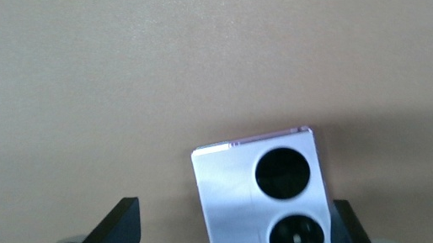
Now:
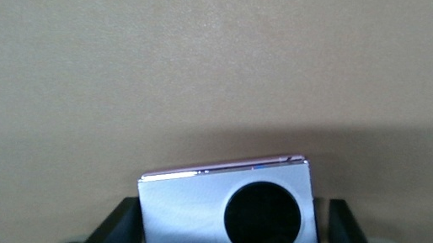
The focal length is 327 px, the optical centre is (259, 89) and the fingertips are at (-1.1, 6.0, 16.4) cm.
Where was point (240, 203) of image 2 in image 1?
[265, 163]
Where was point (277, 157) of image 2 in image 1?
[289, 129]
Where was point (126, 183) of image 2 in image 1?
[180, 159]
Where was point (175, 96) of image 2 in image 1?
[209, 91]
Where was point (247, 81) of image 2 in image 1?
[263, 76]
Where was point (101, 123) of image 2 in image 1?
[157, 116]
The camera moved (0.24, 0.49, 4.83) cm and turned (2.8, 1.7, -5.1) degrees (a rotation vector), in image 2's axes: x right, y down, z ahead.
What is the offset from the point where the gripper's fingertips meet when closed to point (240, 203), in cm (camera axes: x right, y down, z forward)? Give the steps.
In image 1: (265, 163)
Lens distortion: small
With the camera's turn undone = (265, 163) rotated by (-2.8, -1.7, 5.1) degrees = (248, 180)
Shift in y = 180 − 203 = -23 px
Pixels from centre = 180 − 89 = 91 px
Depth = (focal length × move down − pixels from centre × move ahead) ÷ shift = (327 × 0.49 − 91 × 4.83) ÷ (-23) = (160.23 − 439.53) ÷ (-23) = -279.3 ÷ (-23) = 12.1 cm
Right of the camera = (x − centre x) × depth ÷ focal length = (240 − 259) × 12.1 ÷ 327 = -0.7 cm
Down from the camera = (y − centre y) × depth ÷ focal length = (203 − 89) × 12.1 ÷ 327 = 4.2 cm
Offset = (right, down, depth) − fingertips = (-0.7, 4.2, 12.1) − (-1.1, 6.0, 16.4) = (0.4, -1.8, -4.3) cm
Would closing now pinch that exact spot? no
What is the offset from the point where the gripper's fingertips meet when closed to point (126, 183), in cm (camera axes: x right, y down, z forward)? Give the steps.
In image 1: (180, 159)
Lens distortion: small
With the camera's turn undone = (180, 159) rotated by (-2.8, -1.7, 5.1) degrees = (162, 169)
Shift in x = 162 − 126 = 36 px
Pixels from centre = 162 − 259 = -97 px
Depth = (focal length × move right − pixels from centre × move ahead) ÷ shift = (327 × 0.24 − (-97) × 4.83) ÷ 36 = (78.48 − (-468.51)) ÷ 36 = 546.99 ÷ 36 = 15.2 cm
Right of the camera = (x − centre x) × depth ÷ focal length = (126 − 259) × 15.2 ÷ 327 = -6.2 cm
Down from the camera = (y − centre y) × depth ÷ focal length = (183 − 89) × 15.2 ÷ 327 = 4.4 cm
Offset = (right, down, depth) − fingertips = (-6.2, 4.4, 15.2) − (-1.1, 6.0, 16.4) = (-5.1, -1.6, -1.2) cm
Would closing now pinch that exact spot? no
